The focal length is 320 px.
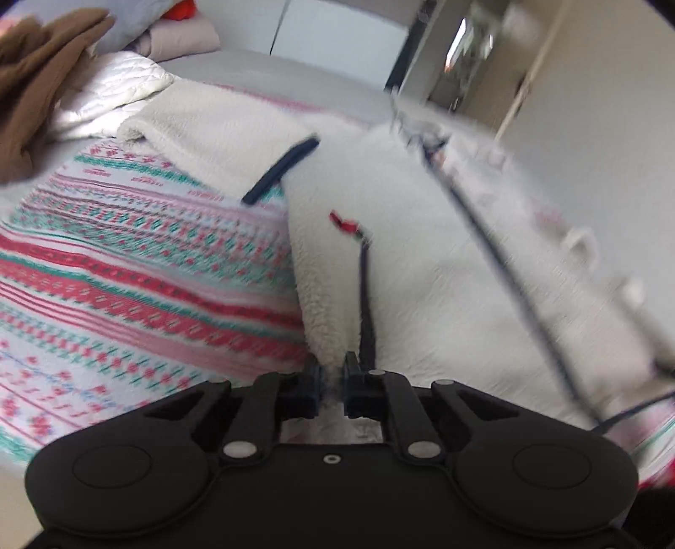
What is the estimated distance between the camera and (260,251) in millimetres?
262

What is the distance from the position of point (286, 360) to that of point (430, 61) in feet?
13.363

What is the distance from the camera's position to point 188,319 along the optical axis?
193 millimetres

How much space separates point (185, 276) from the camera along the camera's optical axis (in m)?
0.216

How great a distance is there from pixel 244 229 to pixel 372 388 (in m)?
0.212

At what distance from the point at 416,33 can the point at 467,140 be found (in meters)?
1.427

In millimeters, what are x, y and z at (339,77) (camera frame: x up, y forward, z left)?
(895, 1136, -42)

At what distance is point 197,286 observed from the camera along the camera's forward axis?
21.4 cm

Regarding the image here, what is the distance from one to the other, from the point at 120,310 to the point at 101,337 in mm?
24

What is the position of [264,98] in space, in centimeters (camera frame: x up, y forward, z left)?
(42.1, 60.7, 14.9)

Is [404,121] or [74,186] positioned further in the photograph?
[404,121]

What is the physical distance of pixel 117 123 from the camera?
0.297 m

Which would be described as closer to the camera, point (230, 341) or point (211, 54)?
point (230, 341)

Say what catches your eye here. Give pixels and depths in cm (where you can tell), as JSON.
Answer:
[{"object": "pocket zip", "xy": [365, 295]}, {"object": "patterned bedspread", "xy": [127, 287], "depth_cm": 18.8}, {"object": "cream fleece jacket", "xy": [422, 270]}]

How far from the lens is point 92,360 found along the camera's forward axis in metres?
0.145

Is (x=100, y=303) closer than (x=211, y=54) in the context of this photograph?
Yes

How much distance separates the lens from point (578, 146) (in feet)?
4.135

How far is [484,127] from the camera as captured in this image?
2.028 meters
